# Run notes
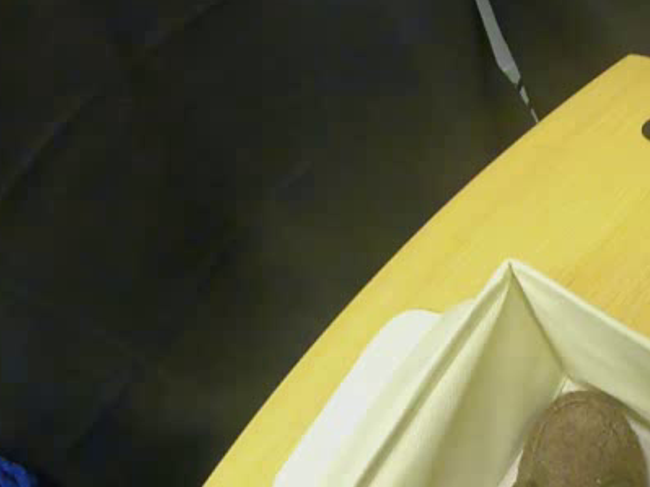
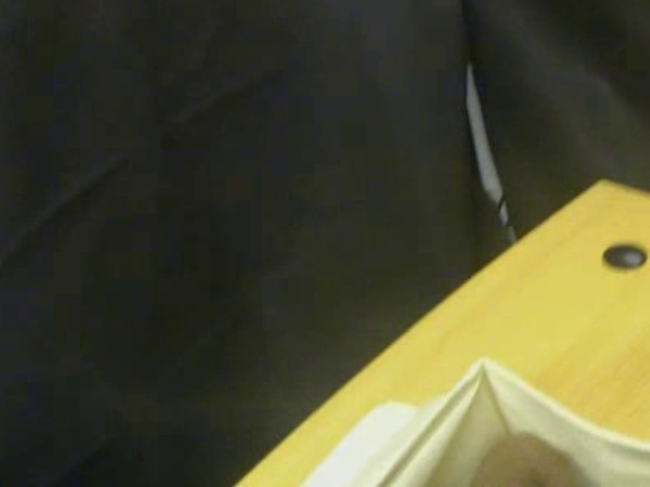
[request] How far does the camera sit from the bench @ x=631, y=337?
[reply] 46.5cm
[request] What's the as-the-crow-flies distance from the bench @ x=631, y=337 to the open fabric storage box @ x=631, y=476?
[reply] 27.0cm
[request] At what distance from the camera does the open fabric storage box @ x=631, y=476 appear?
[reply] 23.8cm
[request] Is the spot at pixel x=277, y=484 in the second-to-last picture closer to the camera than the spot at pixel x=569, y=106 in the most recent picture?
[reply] yes
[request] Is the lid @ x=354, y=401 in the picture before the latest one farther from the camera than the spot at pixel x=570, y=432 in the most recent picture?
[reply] yes
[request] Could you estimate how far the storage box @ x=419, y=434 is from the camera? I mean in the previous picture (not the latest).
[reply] 23.1cm
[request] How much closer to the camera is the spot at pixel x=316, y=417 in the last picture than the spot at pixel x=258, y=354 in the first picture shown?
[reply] 40.2cm
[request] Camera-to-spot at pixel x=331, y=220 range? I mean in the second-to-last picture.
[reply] 90.4cm
